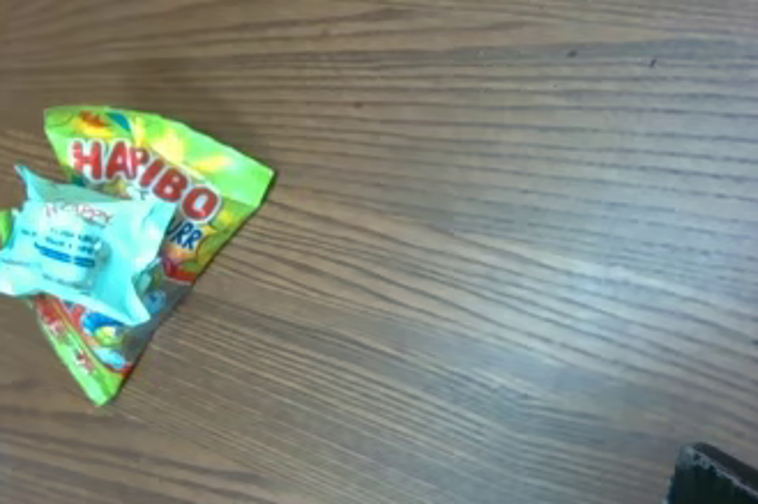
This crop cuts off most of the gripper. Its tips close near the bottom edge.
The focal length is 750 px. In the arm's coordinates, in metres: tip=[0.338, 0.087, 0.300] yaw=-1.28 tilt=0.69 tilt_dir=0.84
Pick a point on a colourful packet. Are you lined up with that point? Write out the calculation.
Colourful packet: pixel (134, 155)
Going straight down, the gripper lands at: (547, 362)
Offset right in the picture ≈ -0.227 m
Offset up in the picture ≈ 0.117 m
Picture right, in the arm's axes = (cos(yaw), sin(yaw)) = (cos(-1.28), sin(-1.28)) = (0.287, -0.958)
Picture up, in the arm's axes = (-sin(yaw), cos(yaw)) = (0.958, 0.287)
Move = offset right · picture right + offset up · picture up = -0.227 · (0.287, -0.958) + 0.117 · (0.958, 0.287) = (0.047, 0.251) m
Goal = tip + move = (0.338, 0.087) + (0.047, 0.251) = (0.385, 0.338) m
Length of the move = √(0.047² + 0.251²) = 0.255 m
Lined up (within 0.02 m)? 0.255 ≥ 0.02, so no
